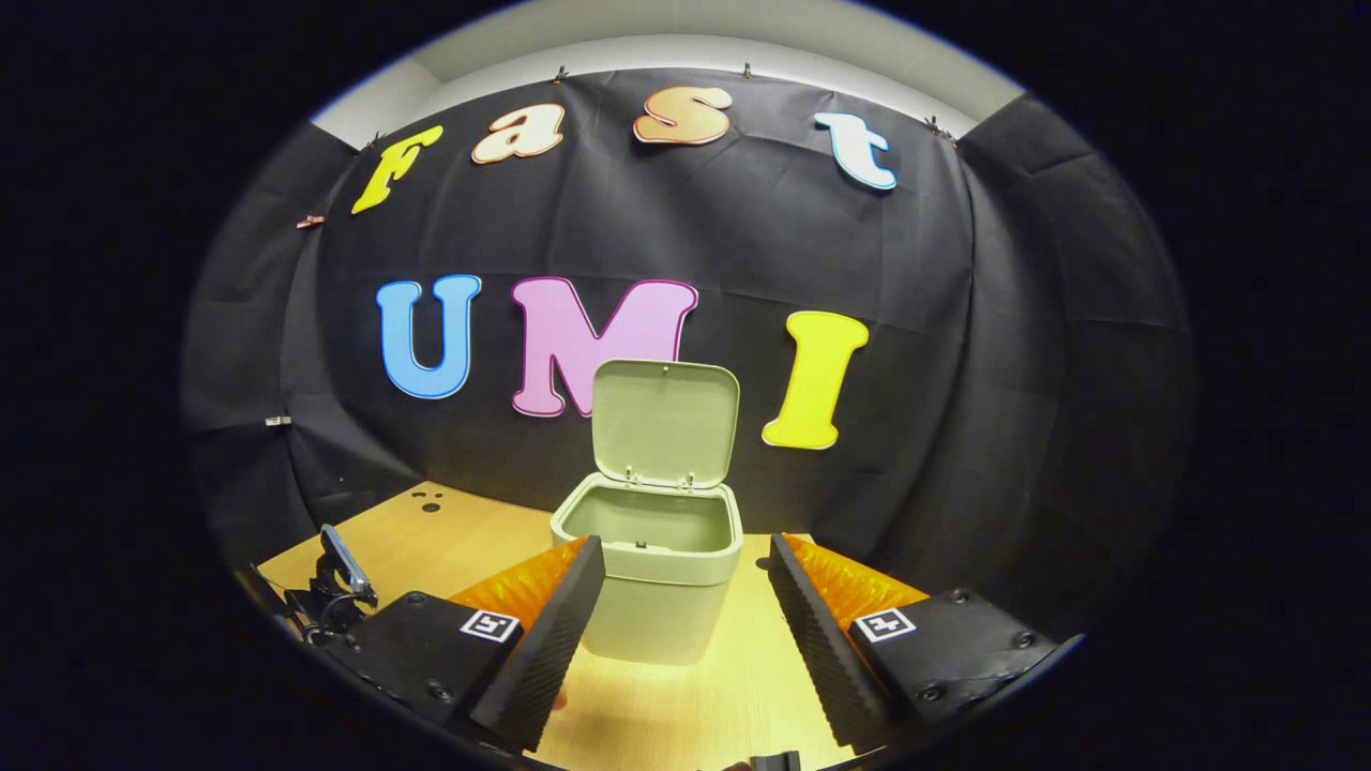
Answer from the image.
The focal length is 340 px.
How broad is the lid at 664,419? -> Around 194 mm.
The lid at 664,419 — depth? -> Around 451 mm.
